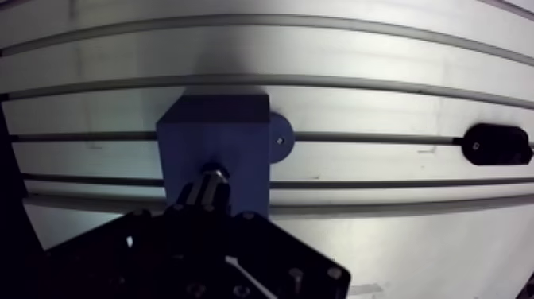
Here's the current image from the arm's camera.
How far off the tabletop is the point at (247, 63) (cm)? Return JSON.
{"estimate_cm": 0.0}

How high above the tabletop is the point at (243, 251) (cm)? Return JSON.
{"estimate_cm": 16.0}

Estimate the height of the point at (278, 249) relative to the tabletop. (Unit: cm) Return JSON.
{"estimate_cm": 16.5}

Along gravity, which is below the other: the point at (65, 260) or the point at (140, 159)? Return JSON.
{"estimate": "point at (140, 159)"}

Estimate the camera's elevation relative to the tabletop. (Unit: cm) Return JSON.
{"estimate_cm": 24.8}

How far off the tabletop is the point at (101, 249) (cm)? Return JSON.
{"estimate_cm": 17.0}

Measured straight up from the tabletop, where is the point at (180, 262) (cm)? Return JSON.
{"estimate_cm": 17.7}

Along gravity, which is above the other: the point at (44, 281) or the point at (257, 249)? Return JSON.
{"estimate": "point at (44, 281)"}

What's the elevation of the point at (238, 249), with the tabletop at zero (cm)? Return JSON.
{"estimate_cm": 15.9}

